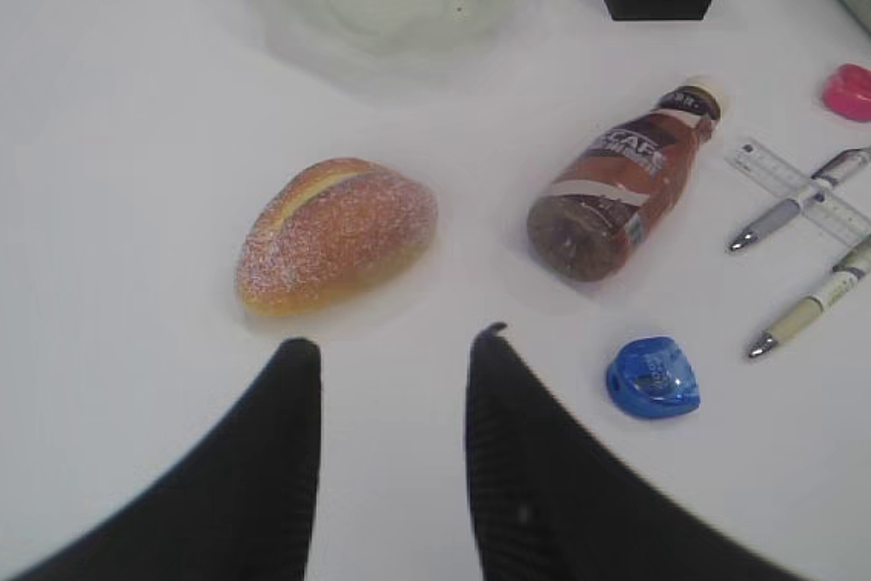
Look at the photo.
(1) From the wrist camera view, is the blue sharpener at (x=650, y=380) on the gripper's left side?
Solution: No
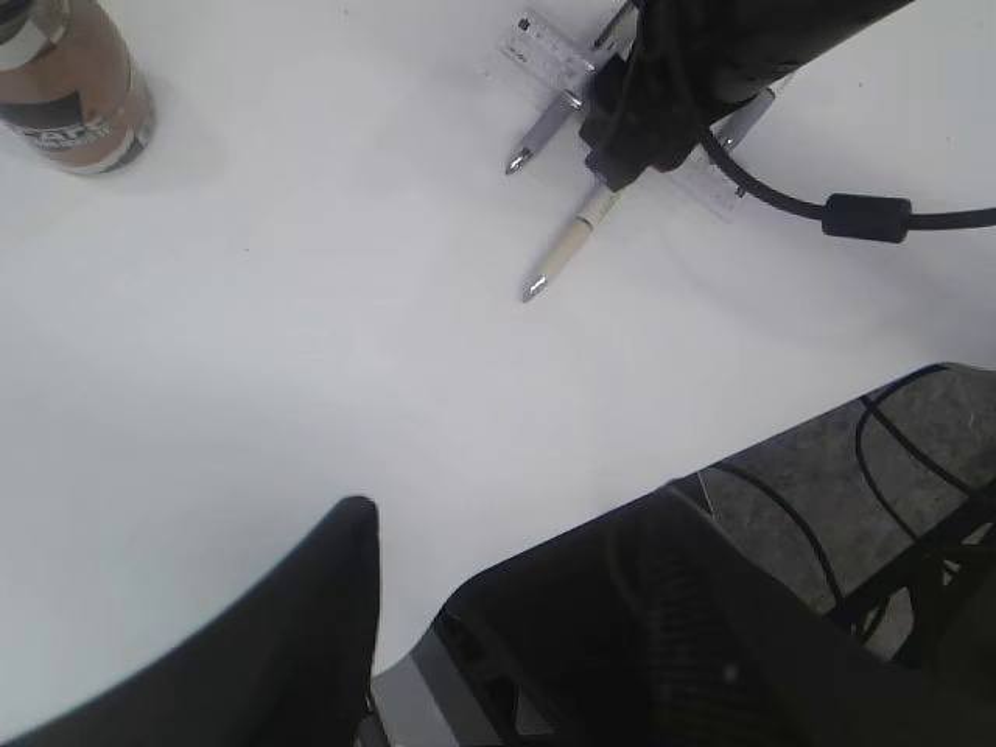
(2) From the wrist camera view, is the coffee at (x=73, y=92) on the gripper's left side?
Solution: Yes
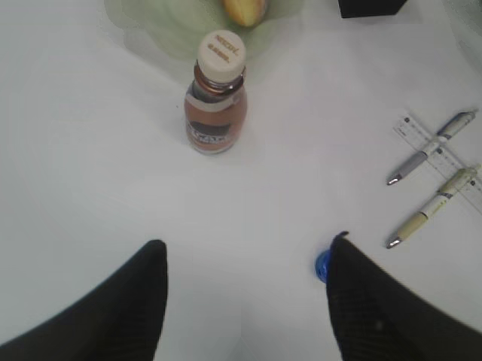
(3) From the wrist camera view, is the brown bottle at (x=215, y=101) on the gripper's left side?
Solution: Yes
